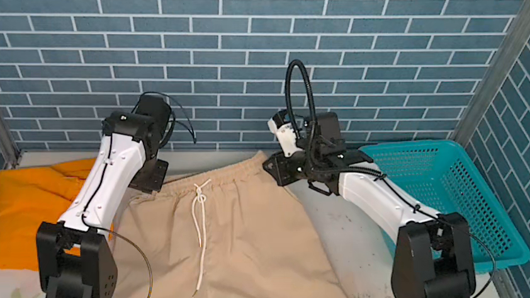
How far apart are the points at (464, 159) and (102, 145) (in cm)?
85.9
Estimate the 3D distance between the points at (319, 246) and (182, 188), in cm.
32.4
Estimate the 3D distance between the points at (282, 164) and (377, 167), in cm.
22.3
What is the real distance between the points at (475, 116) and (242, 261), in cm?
70.5
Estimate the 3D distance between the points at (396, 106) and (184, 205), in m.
0.60
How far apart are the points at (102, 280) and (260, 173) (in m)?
0.51
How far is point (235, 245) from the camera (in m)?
1.01
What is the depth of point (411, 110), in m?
1.18
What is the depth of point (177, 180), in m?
1.01
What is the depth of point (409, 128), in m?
1.23
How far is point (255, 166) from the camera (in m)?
1.04
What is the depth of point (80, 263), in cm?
62.0
